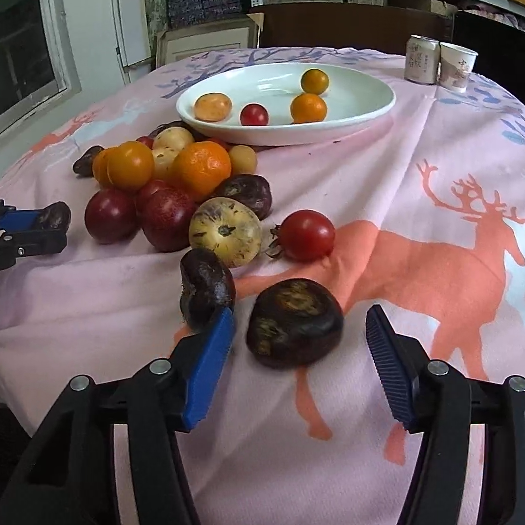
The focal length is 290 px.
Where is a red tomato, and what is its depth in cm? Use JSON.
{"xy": [305, 234], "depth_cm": 15.8}
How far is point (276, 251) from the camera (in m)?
0.169
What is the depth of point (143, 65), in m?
1.272
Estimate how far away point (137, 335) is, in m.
0.129
